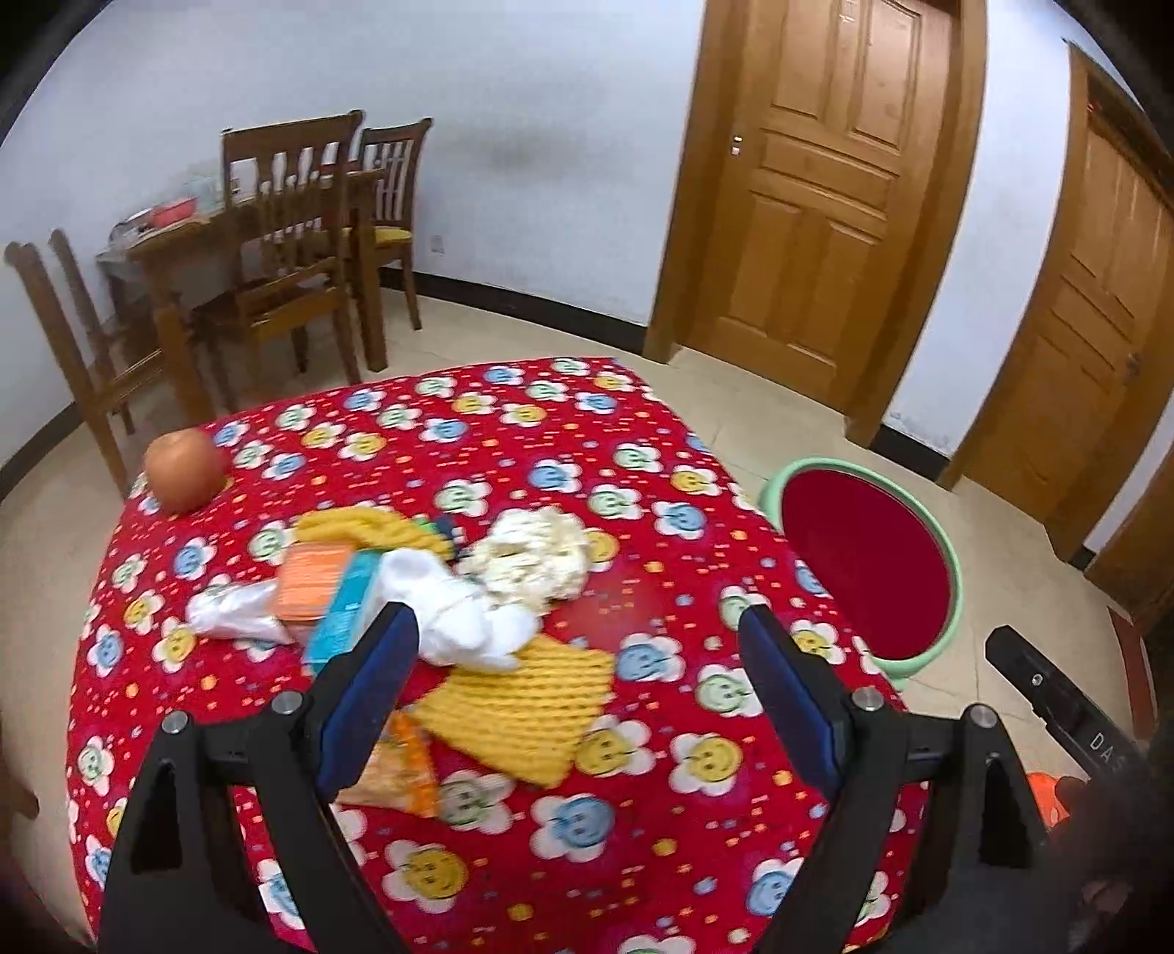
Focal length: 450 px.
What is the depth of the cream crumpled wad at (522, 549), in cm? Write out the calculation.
Real size ~ 5.9 cm
Edges: (495, 521), (570, 598)
Apparent size = sqrt((570 - 495)**2 + (598 - 521)**2) = 107 px
Depth = focal length * real size / apparent size = 450 * 5.9 / 107 = 24.8 cm
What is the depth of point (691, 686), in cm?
22.7
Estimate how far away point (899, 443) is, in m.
1.428
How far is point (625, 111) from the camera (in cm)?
119.8
